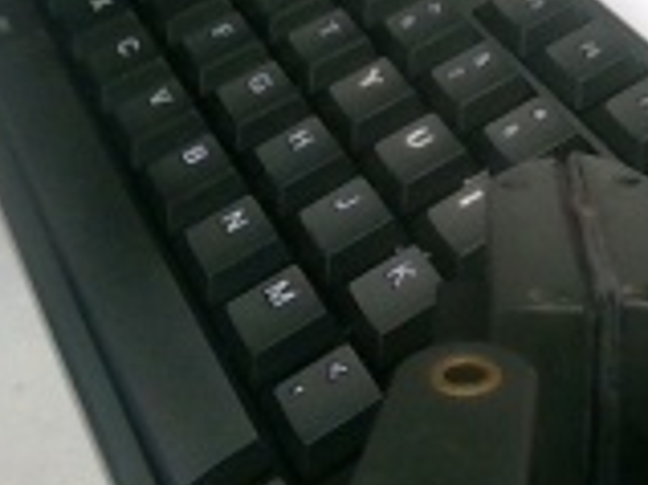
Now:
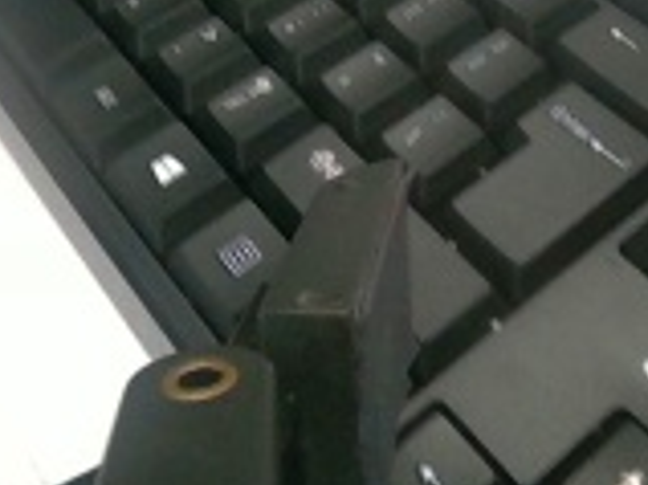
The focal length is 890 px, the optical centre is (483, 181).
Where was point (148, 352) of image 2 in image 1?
out of view
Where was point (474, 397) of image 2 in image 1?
out of view
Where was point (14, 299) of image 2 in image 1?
out of view
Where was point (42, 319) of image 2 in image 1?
out of view
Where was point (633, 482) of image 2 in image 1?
out of view
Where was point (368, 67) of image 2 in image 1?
out of view
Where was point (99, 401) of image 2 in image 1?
out of view
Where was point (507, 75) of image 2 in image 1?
out of view
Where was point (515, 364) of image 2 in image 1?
out of view
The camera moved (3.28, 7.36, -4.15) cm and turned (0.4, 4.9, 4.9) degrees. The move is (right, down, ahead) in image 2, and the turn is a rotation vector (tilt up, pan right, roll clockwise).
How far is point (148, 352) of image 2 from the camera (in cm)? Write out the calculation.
Same point in image 1: out of view, so can't triangulate
Depth by eye ~ 15.5 cm
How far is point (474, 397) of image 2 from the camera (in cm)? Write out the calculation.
Same point in image 1: out of view, so can't triangulate
Depth by eye ~ 13.0 cm
